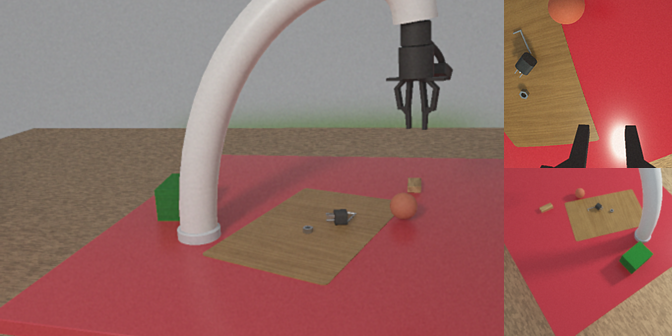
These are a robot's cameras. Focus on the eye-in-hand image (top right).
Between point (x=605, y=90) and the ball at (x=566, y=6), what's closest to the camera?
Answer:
Going with the ball at (x=566, y=6).
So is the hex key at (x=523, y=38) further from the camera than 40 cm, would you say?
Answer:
no
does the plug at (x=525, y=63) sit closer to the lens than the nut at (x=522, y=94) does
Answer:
yes
